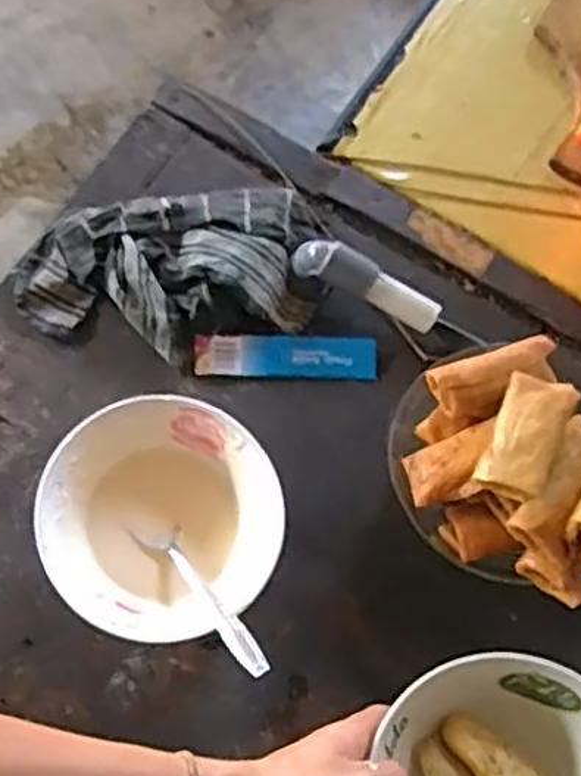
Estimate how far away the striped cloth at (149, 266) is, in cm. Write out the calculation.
Edge pixels: (17, 310), (319, 284)
Real span: about 22.5 cm
Span in pixels = sqrt((319 - 17)^2 + (310 - 284)^2) = 303 px
Focal length: about 860 px
Distance from the camera = focal length * real span / span in pixels = 860 * 22.5 / 303 = 63.9 cm
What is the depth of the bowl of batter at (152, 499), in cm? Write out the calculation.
Edge pixels: (31, 518), (286, 518)
Real span: about 17.2 cm
Span in pixels = 286 - 31 = 255 px
Distance from the camera = focal length * real span / span in pixels = 860 * 17.2 / 255 = 58.0 cm
